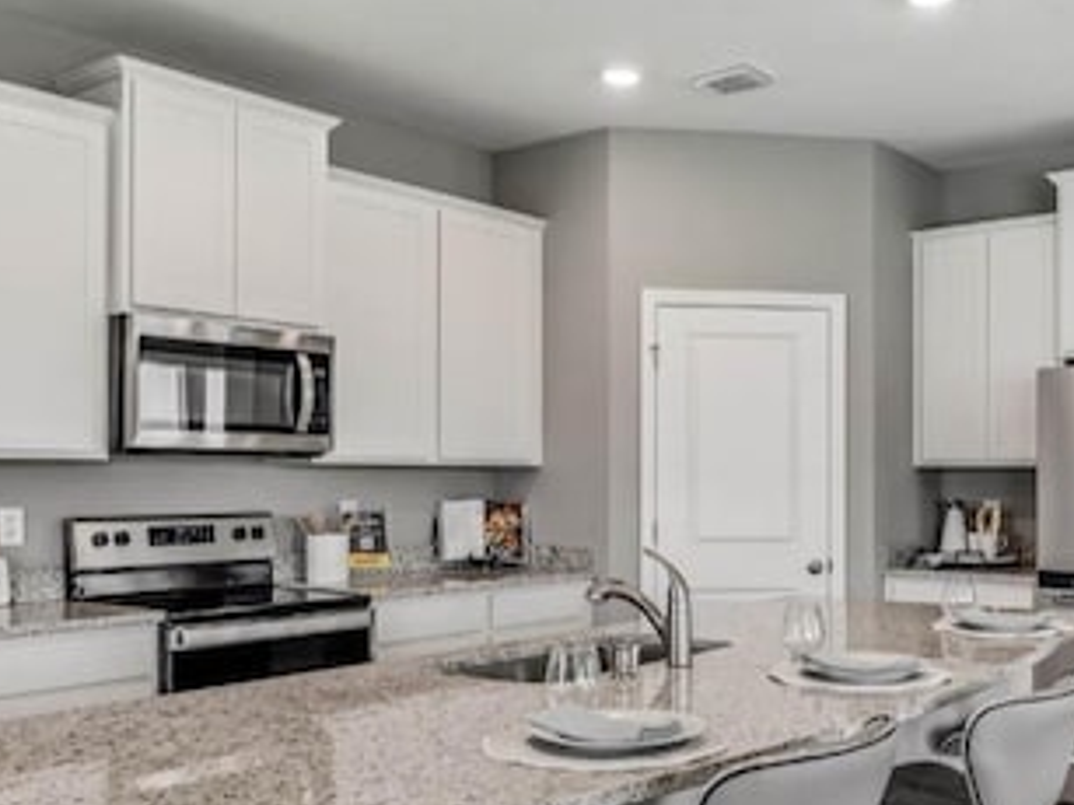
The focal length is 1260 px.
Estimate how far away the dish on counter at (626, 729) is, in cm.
181.8
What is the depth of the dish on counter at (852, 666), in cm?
244.5
